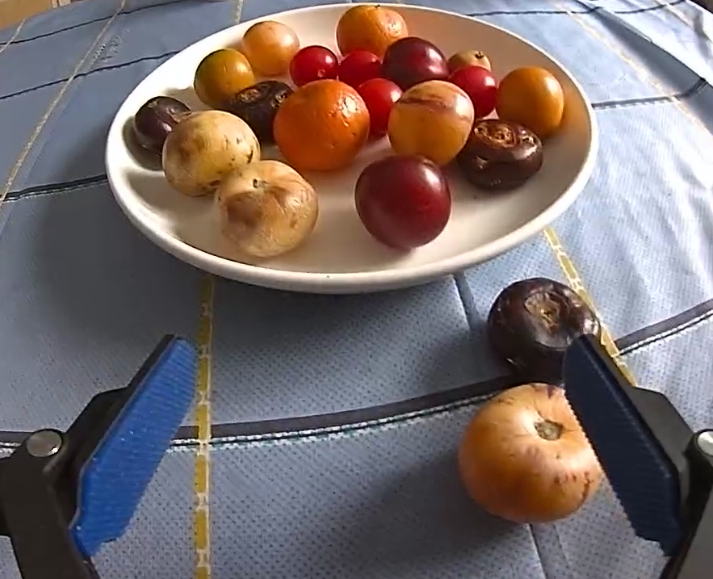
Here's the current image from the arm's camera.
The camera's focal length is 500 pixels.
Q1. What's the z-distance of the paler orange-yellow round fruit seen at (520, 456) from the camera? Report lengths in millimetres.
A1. roughly 123 mm

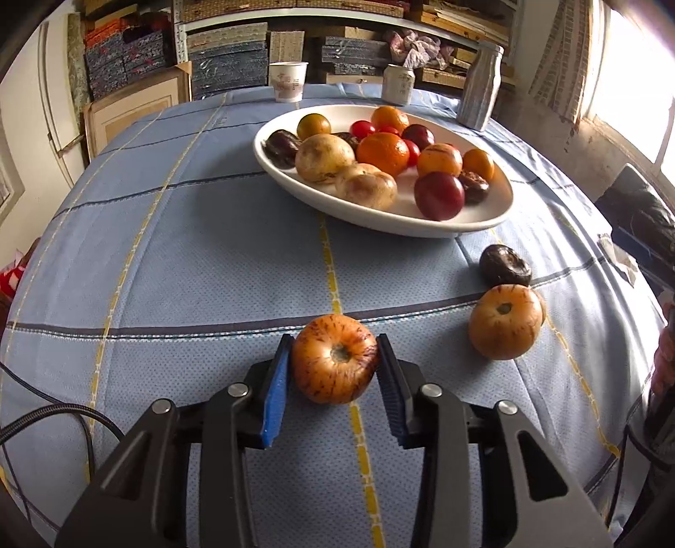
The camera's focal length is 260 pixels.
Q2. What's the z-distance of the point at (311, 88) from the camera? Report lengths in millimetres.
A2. roughly 472 mm

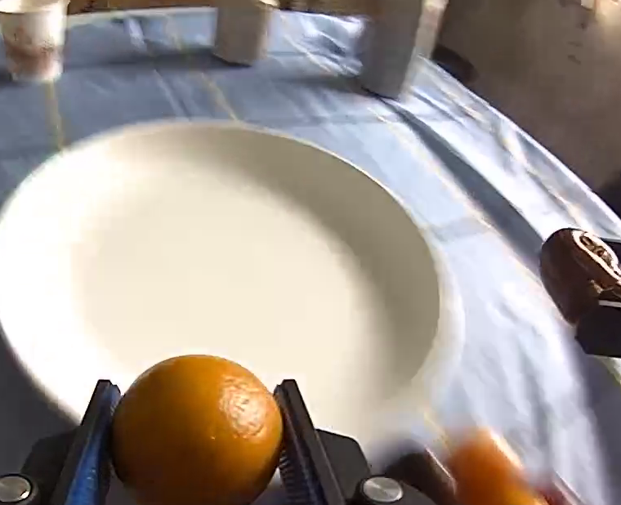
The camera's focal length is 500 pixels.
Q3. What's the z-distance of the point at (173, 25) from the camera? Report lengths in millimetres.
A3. roughly 574 mm

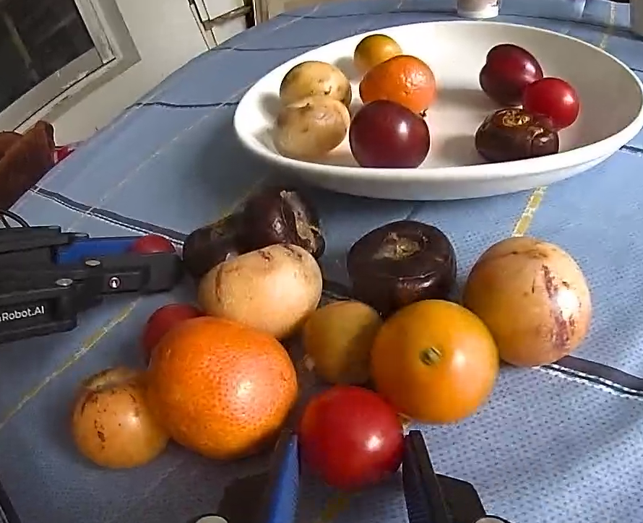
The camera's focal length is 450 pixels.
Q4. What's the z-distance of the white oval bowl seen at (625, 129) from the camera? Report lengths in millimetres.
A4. roughly 165 mm

